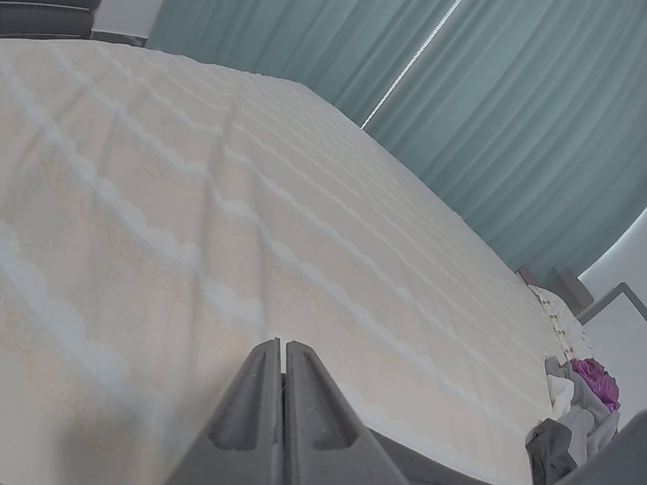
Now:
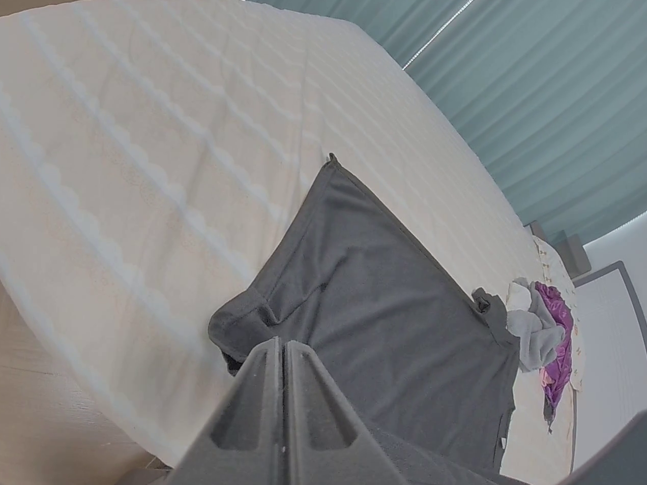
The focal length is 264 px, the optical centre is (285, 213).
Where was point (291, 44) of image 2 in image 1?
[209, 101]
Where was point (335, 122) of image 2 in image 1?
[284, 232]
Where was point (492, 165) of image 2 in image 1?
[471, 218]
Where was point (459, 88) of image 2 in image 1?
[423, 142]
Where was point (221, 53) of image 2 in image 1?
[51, 118]
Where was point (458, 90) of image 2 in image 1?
[423, 144]
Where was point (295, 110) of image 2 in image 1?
[188, 226]
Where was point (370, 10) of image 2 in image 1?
[317, 70]
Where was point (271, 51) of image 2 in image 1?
[166, 110]
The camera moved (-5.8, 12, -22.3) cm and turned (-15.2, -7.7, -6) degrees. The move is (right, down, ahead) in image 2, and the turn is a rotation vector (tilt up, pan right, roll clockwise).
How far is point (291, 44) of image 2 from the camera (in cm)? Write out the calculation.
Same point in image 1: (209, 101)
Lens distortion: too large to triangulate
Estimated depth ≈ 54.1 cm
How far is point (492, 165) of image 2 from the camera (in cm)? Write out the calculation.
Same point in image 1: (471, 218)
Lens distortion: too large to triangulate
Estimated depth ≈ 132.1 cm
